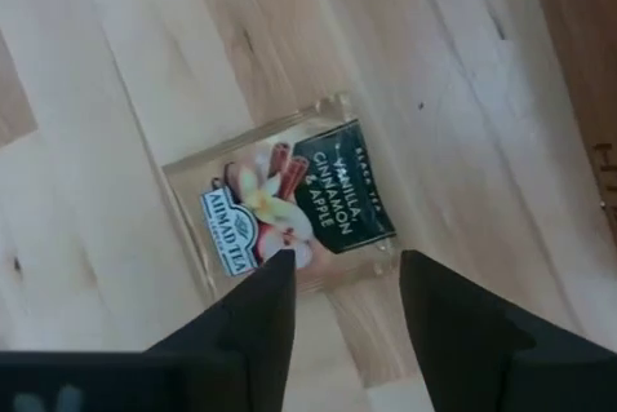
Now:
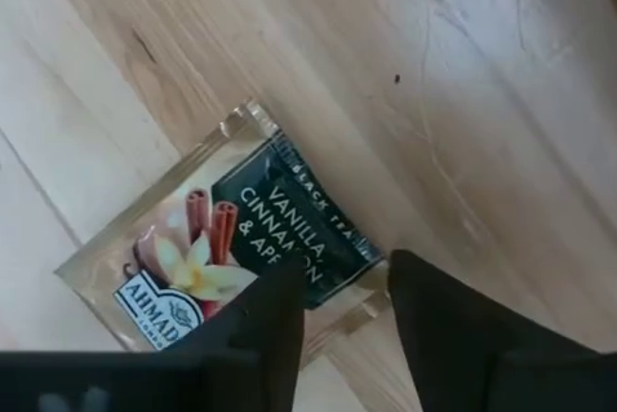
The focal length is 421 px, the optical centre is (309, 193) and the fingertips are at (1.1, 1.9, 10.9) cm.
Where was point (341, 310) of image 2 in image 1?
[357, 262]
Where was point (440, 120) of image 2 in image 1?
[444, 141]
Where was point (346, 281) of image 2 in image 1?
[367, 240]
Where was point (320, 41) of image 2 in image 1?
[374, 68]
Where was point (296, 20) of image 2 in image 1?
[362, 50]
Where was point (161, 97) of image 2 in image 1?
[250, 77]
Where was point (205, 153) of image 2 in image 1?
[298, 119]
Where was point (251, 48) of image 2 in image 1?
[325, 63]
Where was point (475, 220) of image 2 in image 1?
[451, 213]
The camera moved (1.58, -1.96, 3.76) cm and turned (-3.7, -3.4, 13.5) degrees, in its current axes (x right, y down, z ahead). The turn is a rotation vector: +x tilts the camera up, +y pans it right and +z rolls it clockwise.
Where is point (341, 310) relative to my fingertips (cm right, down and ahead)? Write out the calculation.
In image 1: (357, 262)
Lens distortion: small
Corrected for the turn = (357, 262) rotated by (3.7, 3.4, -13.5) degrees = (394, 219)
Disparity in y = 219 - 310 = -91 px
Pixels from centre = 219 - 193 = 26 px
Depth = (focal length × move down - pixels from centre × move ahead) / disparity = (421 × (-1.96) - 26 × 3.76) / (-91) = (-825.16 - 97.76) / (-91) = -922.92 / (-91) = 10.1 cm
Right of the camera = (x - centre x) × depth / focal length = (341 - 309) × 10.1 / 421 = 0.8 cm
Down from the camera = (y - centre y) × depth / focal length = (310 - 193) × 10.1 / 421 = 2.8 cm
Offset = (right, down, depth) - fingertips = (0.8, 2.8, 10.1) - (1.1, 1.9, 10.9) = (-0.3, 0.9, -0.8) cm
Between the fingers? yes
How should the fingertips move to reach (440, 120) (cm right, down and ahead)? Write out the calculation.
In image 1: (444, 141)
Lens distortion: small
Corrected for the turn = (444, 141) rotated by (3.7, 3.4, -13.5) degrees = (454, 78)
Disparity in y = 78 - 120 = -42 px
Pixels from centre = 78 - 193 = -115 px
Depth = (focal length × move down - pixels from centre × move ahead) / disparity = (421 × (-1.96) - (-115) × 3.76) / (-42) = (-825.16 - (-432.4)) / (-42) = -392.76 / (-42) = 9.4 cm
Right of the camera = (x - centre x) × depth / focal length = (440 - 309) × 9.4 / 421 = 2.9 cm
Down from the camera = (y - centre y) × depth / focal length = (120 - 193) × 9.4 / 421 = -1.6 cm
Offset = (right, down, depth) - fingertips = (2.9, -1.6, 9.4) - (1.1, 1.9, 10.9) = (1.8, -3.5, -1.5) cm
Between the fingers? no
